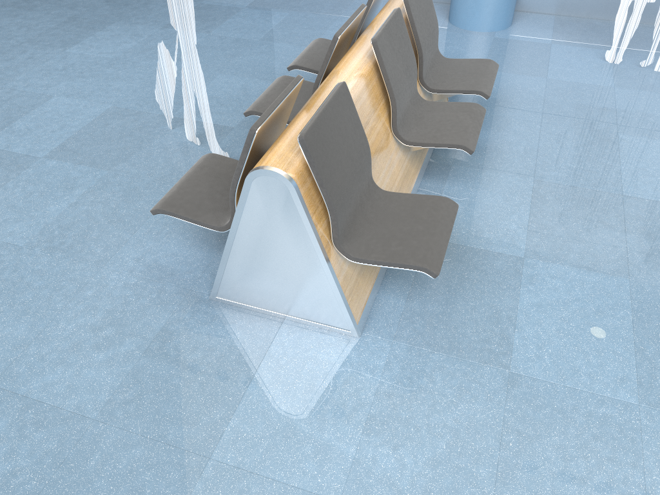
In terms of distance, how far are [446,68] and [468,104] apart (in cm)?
55

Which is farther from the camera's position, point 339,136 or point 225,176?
point 225,176

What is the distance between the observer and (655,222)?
309cm

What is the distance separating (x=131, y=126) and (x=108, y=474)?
2.56 m

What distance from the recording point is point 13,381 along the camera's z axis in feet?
7.60

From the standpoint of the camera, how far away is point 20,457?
6.77ft

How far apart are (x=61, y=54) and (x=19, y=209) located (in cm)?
224

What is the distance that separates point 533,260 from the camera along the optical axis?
2.86 meters

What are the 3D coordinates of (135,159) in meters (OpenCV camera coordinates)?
(-1.22, -0.55, 3.58)

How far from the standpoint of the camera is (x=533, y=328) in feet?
8.27

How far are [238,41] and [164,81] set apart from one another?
1654 millimetres

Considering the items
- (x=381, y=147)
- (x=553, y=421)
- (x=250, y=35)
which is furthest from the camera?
(x=250, y=35)

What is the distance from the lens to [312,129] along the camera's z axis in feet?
6.86

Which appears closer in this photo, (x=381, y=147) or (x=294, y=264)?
(x=294, y=264)

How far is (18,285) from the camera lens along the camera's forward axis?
8.97 feet

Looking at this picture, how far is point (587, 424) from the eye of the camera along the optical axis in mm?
2159

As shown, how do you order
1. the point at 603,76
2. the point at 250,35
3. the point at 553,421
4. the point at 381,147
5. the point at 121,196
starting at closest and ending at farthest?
the point at 553,421 < the point at 381,147 < the point at 121,196 < the point at 603,76 < the point at 250,35

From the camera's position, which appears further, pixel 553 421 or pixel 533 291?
pixel 533 291

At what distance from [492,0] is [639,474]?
13.9ft

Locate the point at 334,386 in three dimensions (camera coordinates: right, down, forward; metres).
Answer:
(0.02, 0.56, 2.29)

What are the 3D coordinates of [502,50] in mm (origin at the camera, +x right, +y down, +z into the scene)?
(1471, -1680, 4876)

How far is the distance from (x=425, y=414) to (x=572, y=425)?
1.81 ft

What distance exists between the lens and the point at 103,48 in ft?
16.2
